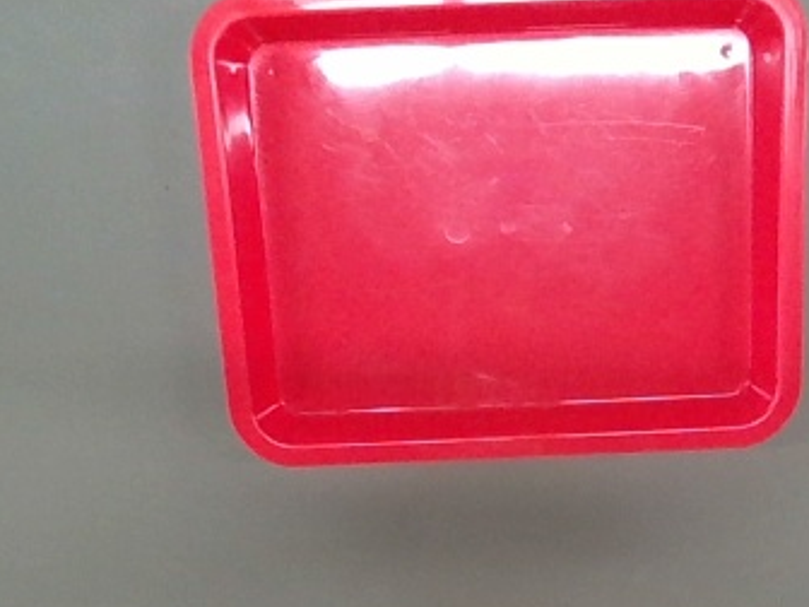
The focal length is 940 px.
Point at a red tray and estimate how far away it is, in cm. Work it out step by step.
Pixel: (506, 203)
Edge pixels: (209, 230), (804, 204)
Span in the image = √((804 - 209)² + (230 - 204)²) = 596 px
True span ≈ 33.1 cm
Depth = focal length · true span / span in the image = 940 · 33.1 / 596 = 52.2 cm
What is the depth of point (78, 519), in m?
0.58
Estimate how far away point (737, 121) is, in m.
0.54
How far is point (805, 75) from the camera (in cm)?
50.5
